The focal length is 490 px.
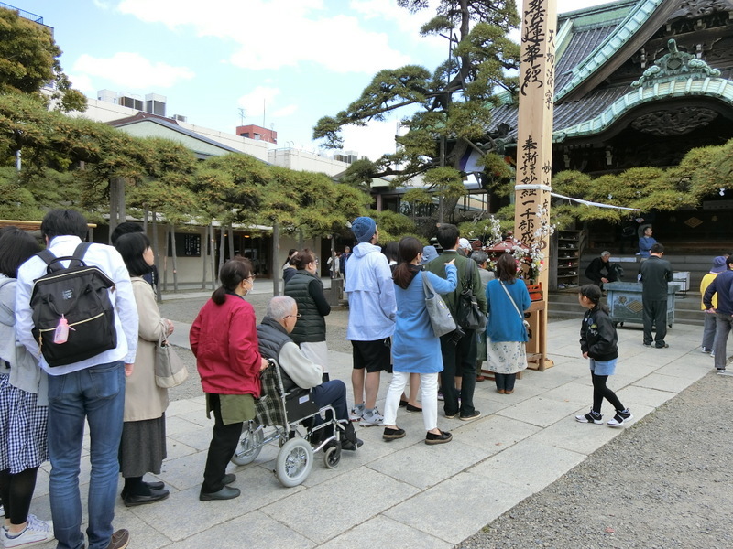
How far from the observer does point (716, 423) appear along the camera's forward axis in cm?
477

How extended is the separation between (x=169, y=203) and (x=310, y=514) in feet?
22.8

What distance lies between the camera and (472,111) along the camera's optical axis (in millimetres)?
11406

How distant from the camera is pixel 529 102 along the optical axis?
22.0 ft

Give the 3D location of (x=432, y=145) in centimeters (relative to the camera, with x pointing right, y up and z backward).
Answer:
(163, 318, -1191)

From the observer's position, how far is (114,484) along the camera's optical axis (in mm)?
2559

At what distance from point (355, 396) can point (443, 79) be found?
10697 mm

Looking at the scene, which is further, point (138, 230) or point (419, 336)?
point (419, 336)

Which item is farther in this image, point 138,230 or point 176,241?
point 176,241

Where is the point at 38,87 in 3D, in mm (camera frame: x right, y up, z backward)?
(-9568, 5473, -14203)

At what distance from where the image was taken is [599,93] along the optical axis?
1410 centimetres

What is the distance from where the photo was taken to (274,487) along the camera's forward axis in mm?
3305

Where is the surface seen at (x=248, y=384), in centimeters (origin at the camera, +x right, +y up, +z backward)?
(-73, -68, -300)

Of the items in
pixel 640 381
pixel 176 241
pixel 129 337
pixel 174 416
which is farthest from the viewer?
pixel 176 241

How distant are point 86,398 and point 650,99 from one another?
12.4 meters

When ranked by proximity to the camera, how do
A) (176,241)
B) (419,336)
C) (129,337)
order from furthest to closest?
(176,241), (419,336), (129,337)

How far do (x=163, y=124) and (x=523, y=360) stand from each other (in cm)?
1624

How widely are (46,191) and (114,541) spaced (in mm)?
15792

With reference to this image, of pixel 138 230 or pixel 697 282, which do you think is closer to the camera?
pixel 138 230

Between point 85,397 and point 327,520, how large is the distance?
4.99 ft

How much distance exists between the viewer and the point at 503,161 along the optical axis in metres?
12.1

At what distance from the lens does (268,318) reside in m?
3.39

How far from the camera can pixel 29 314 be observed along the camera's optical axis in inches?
95.5
